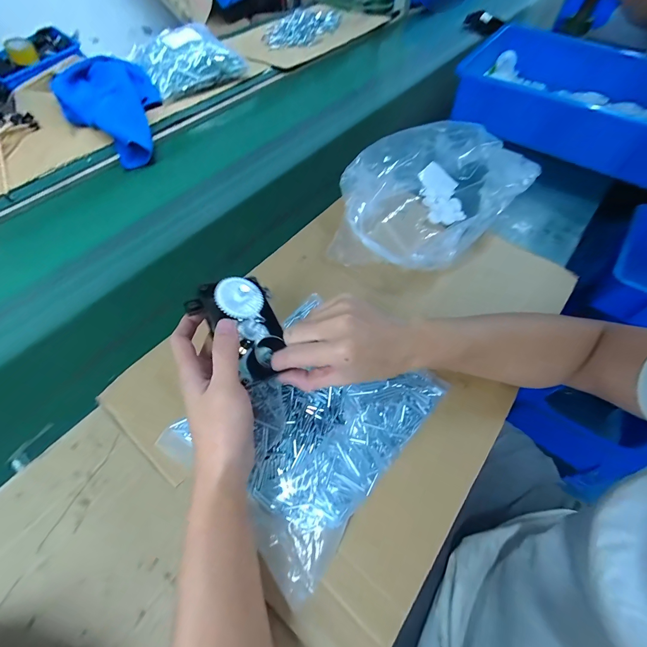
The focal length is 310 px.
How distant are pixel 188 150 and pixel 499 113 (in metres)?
0.623

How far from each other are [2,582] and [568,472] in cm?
122.6

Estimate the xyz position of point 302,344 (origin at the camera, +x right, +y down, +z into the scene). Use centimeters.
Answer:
(-1.7, 1.7, 25.4)

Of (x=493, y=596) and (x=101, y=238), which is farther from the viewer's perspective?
(x=101, y=238)

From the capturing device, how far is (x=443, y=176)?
51.6 centimetres

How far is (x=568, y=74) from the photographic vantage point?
0.638 m

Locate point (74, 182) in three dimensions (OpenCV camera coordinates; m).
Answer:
(-0.444, -0.251, 0.554)

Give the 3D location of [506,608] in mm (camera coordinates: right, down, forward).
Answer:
(164, 256, 279)

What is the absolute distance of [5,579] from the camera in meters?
0.255

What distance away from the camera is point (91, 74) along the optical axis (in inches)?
27.30

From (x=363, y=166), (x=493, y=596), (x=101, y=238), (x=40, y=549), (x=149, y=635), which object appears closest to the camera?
(x=149, y=635)

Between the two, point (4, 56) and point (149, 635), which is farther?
point (4, 56)

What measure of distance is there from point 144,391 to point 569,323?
1.491 ft

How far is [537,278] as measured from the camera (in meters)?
0.432

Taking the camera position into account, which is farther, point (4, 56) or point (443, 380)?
point (4, 56)

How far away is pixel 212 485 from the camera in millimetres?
218

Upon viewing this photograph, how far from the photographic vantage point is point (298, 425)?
0.995ft

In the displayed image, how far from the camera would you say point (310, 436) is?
0.298 meters

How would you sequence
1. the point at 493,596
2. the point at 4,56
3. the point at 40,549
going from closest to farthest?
the point at 40,549
the point at 493,596
the point at 4,56

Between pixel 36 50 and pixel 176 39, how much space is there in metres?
1.533

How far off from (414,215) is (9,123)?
83.1 centimetres

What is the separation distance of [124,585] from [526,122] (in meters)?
0.869

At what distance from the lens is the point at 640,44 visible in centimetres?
70.4
